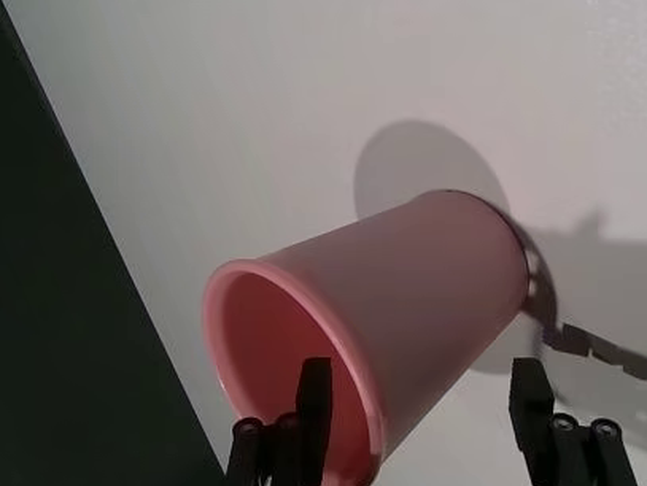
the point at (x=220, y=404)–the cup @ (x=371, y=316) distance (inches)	11.2
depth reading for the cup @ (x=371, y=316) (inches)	5.7
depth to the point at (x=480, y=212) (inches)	7.5
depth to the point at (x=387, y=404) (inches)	5.5
